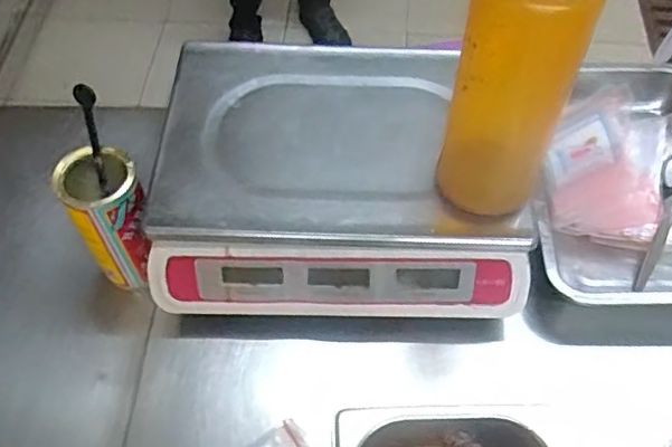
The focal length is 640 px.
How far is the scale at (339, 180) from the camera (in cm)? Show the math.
Edge pixels: (141, 222), (534, 222)
Physical size ≈ 37.3 cm
Apparent size = 534 − 141 = 393 px
Depth = focal length × physical size ÷ apparent size = 640 × 37.3 ÷ 393 = 60.7 cm
